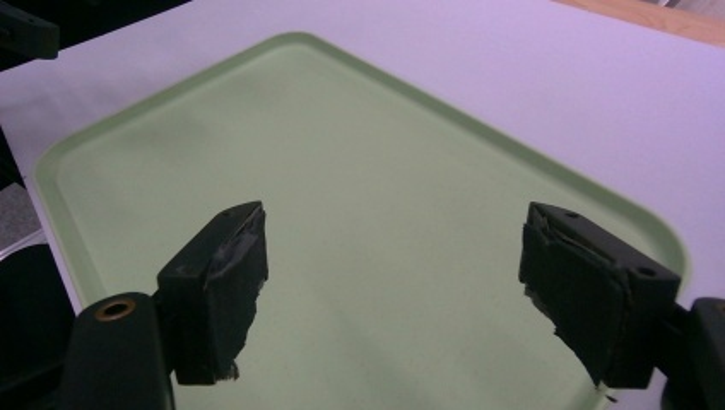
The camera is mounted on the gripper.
Measure the straight-line distance from point (546, 299) to the green tray near (342, 171). Answer: 19.3 centimetres
Measure the straight-line distance from point (257, 113) to the white bench near (530, 94). Answer: 22.7 centimetres
Measure the straight-line distance from point (187, 373) to point (669, 65). Answer: 40.3 centimetres
Measure the straight-line distance from point (599, 311) to point (88, 192). Answer: 32.6 centimetres
I want to know how far the green tray near (342, 171) is from the camera. Answer: 26.6 centimetres
Please report how much more distance separates the camera from the white bench near (530, 94) than from point (599, 311). Answer: 22.9 centimetres
closest to cam between point (219, 58) and point (546, 299)? Answer: point (546, 299)
